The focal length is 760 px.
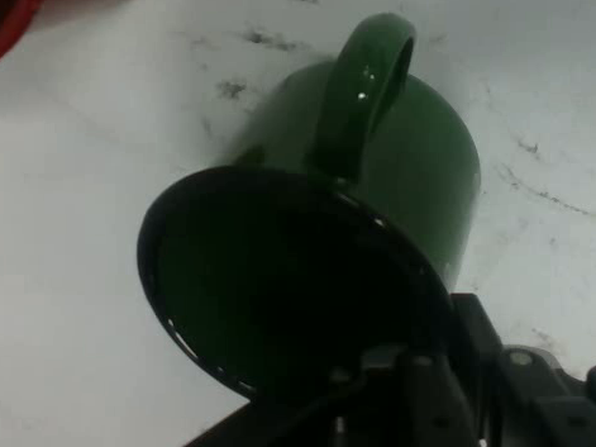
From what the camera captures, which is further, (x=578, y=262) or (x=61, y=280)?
(x=61, y=280)

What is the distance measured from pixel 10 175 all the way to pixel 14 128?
0.076 ft

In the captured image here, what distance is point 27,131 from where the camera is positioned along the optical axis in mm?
324

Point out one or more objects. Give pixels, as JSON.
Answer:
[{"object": "green mug", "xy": [333, 245]}]

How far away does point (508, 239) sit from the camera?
0.289 meters

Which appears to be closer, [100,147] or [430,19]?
[430,19]

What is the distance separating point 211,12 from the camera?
278 mm

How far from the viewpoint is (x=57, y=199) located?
1.104 ft

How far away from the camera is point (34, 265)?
0.357 m

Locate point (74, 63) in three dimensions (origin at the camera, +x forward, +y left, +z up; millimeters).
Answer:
(304, 89, 63)

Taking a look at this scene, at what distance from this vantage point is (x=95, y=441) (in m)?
0.400

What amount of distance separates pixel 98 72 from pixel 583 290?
0.206 m

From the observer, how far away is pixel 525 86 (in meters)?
0.259

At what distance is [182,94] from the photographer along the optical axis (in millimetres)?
297

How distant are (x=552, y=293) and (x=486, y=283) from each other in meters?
0.024

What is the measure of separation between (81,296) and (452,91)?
19.6 cm

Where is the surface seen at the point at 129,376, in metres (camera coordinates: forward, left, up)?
(0.373, 0.081, -0.073)

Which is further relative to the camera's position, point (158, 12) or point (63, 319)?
point (63, 319)
